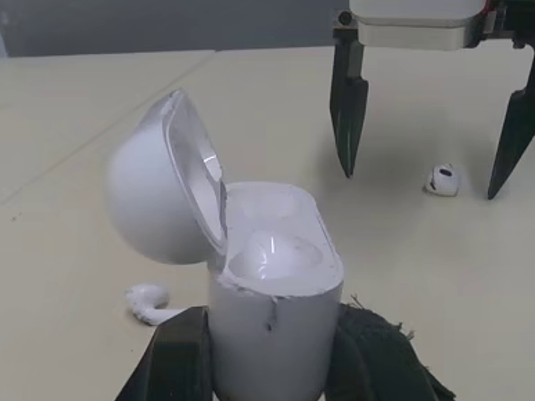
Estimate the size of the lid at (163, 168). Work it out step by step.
True size ≈ 2.5 cm
Opposite edges: (159, 100), (169, 262)
Size in pixels = sqrt((169 - 159)^2 + (262 - 100)^2) = 162 px
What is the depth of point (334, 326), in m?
0.082
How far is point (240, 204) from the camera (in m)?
0.092
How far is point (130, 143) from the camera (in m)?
0.079
